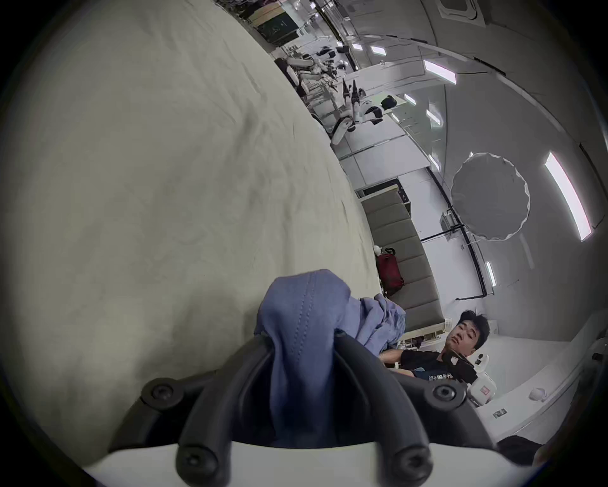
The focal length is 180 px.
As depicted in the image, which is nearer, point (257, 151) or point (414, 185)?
point (257, 151)

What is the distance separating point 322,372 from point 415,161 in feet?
11.254

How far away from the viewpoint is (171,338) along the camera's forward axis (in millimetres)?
58

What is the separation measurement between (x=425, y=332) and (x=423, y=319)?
0.083m

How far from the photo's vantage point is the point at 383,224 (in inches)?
51.77

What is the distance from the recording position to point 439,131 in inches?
209.51

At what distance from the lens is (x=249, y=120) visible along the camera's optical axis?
0.180m

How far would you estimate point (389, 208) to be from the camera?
1.342 m

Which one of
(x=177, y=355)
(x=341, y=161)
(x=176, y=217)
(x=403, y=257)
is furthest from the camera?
(x=341, y=161)

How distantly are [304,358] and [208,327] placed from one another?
0.050 m

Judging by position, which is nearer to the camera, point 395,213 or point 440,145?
point 395,213

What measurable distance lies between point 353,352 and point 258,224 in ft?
0.376

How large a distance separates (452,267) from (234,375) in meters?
7.727

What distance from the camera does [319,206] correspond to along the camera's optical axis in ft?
1.046

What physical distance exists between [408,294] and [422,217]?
20.998ft

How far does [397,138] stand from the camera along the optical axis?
286.8cm

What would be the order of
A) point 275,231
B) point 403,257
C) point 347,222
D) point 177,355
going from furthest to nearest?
1. point 403,257
2. point 347,222
3. point 275,231
4. point 177,355

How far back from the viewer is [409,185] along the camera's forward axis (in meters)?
6.580

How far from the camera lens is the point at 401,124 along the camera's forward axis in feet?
22.318

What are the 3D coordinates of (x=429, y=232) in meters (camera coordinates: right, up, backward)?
(4.692, 0.447, -5.668)

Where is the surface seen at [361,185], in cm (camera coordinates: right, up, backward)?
(98.8, 100.5, -290.6)

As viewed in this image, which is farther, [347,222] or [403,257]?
[403,257]

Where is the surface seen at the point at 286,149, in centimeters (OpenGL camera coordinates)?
(-2.8, 15.0, -26.0)
